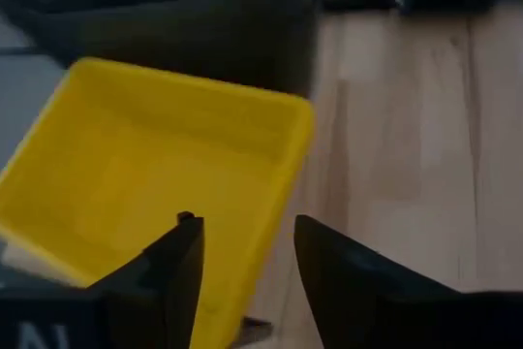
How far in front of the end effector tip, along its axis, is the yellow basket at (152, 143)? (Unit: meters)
The approach-axis offset between the TCP and the yellow basket at (152, 143) is 0.142 m.
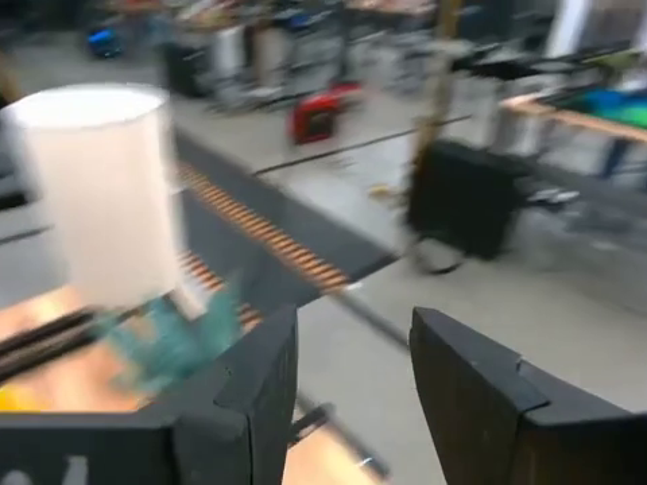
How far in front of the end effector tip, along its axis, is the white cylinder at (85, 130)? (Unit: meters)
The approach-axis offset between the TCP and the white cylinder at (85, 130) is 0.361 m.
